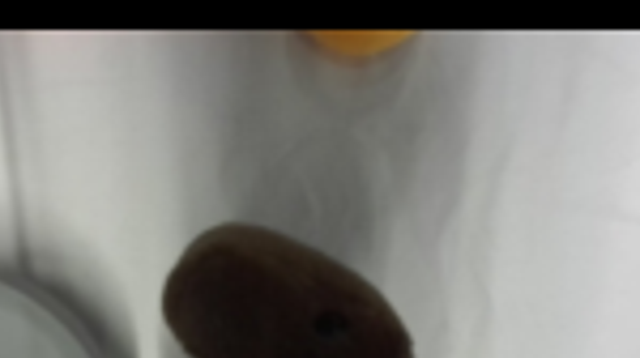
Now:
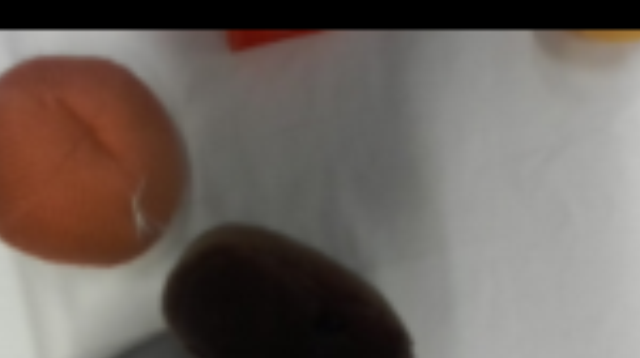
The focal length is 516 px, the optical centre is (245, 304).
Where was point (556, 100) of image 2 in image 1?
[305, 100]
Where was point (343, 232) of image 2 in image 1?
[102, 194]
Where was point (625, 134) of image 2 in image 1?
[362, 142]
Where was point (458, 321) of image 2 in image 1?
hidden
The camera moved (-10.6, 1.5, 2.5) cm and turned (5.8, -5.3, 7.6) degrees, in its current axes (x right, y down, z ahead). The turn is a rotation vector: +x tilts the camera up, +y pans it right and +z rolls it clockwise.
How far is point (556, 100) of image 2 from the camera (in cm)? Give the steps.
Match in image 1: (305, 100)
Lens distortion: small
Without the rotation = (305, 100) rotated by (-5.8, 5.3, -7.6) degrees = (327, 147)
Disparity in x = 327 − 556 = -229 px
Pixels from centre = 327 − 245 = 82 px
Depth = (focal length × move right − pixels from centre × move ahead) / disparity = (516 × (-10.6) − 82 × 2.5) / (-229) = (-5469.6 − 205) / (-229) = -5674.6 / (-229) = 24.8 cm
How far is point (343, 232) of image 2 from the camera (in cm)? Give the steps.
Match in image 1: (102, 194)
Lens distortion: small
Without the rotation = (102, 194) rotated by (-5.8, 5.3, -7.6) degrees = (144, 265)
Disparity in x = 144 − 343 = -199 px
Pixels from centre = 144 − 245 = -101 px
Depth = (focal length × move right − pixels from centre × move ahead) / disparity = (516 × (-10.6) − (-101) × 2.5) / (-199) = (-5469.6 − (-252.5)) / (-199) = -5217.1 / (-199) = 26.2 cm
